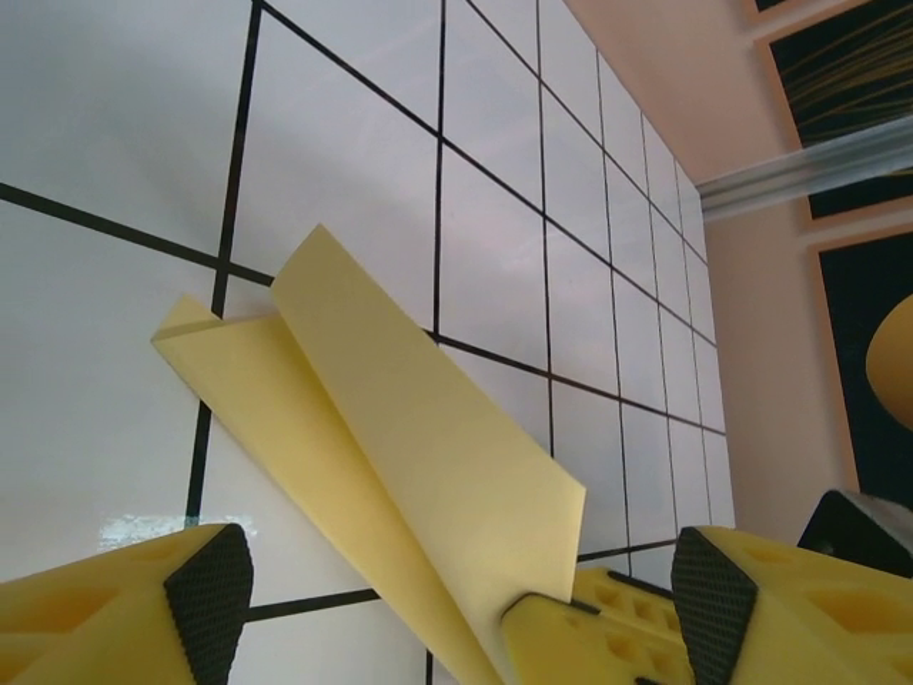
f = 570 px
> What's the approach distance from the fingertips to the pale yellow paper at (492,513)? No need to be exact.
2 inches
